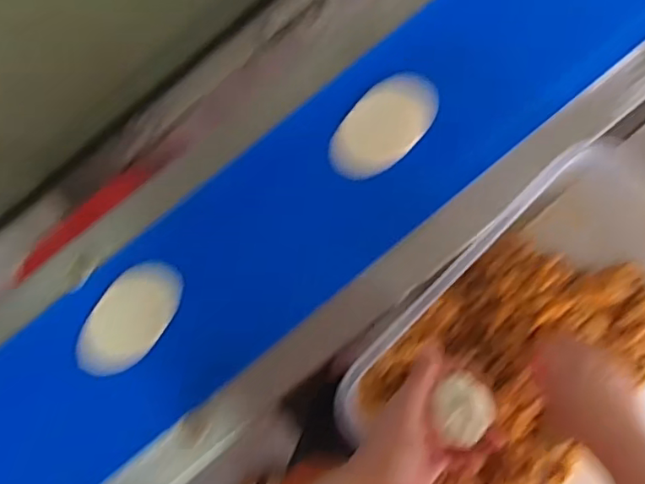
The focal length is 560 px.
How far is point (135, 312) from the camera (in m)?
0.652
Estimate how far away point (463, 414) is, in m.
0.455
